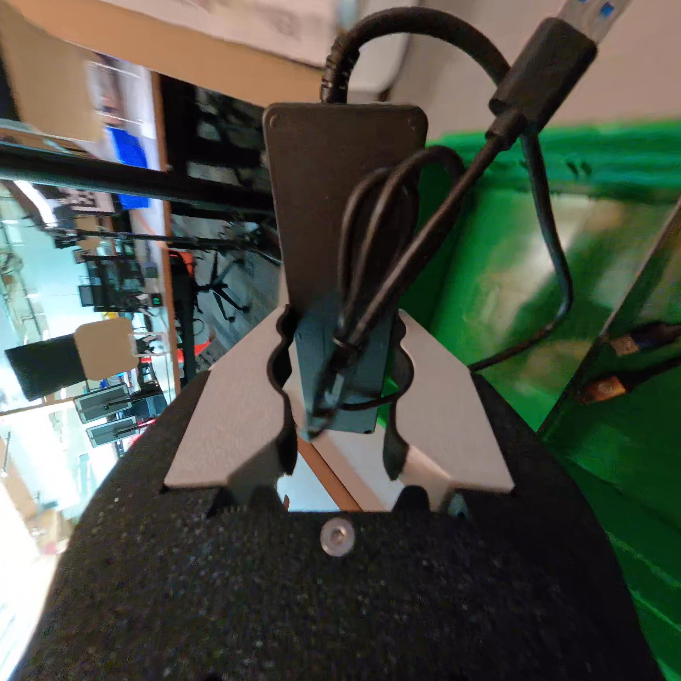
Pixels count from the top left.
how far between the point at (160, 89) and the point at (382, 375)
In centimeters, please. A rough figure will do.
My estimate is 157 cm.
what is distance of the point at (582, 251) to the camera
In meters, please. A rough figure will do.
I'd estimate 0.21 m.
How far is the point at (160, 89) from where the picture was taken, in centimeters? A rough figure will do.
The point at (160, 89) sits about 111 cm away.
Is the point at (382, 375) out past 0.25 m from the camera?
nope
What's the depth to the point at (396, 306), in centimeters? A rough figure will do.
That's 13 cm.
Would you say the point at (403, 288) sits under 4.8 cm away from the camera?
nope
